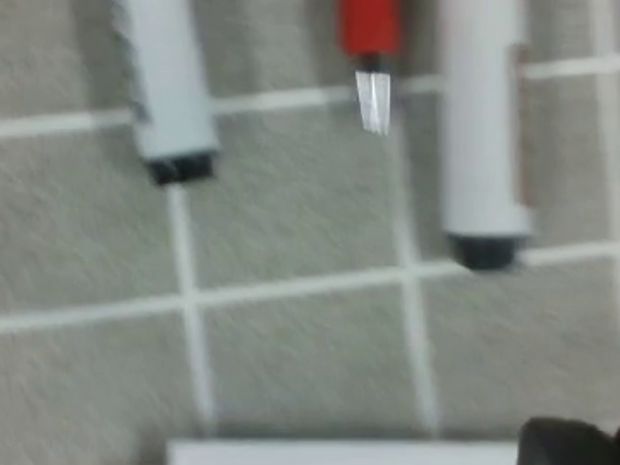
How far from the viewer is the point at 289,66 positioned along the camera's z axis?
0.218 metres

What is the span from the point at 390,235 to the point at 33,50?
8.3 cm

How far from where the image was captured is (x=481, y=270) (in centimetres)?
22.0

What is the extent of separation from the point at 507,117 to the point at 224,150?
2.23 inches

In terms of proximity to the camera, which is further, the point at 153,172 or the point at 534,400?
the point at 534,400

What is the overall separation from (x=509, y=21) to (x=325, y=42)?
36 millimetres

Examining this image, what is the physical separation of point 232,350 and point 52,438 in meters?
0.042

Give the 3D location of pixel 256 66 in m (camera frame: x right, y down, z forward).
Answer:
(-0.011, -0.034, 0.217)

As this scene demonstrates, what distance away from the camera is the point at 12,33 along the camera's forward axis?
207 mm

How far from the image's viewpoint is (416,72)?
22.4cm

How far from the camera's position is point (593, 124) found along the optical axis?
23.2 cm

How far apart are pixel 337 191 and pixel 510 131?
0.119 feet

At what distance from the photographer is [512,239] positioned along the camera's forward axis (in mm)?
212

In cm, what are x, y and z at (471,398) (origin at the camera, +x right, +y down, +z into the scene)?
(3.4, 3.6, 22.7)

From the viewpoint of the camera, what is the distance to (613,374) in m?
0.233

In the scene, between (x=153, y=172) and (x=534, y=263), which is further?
(x=534, y=263)

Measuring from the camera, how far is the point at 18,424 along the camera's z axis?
0.208 metres

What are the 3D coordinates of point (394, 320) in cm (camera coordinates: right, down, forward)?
(1.8, 1.9, 22.4)

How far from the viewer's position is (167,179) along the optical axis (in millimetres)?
207
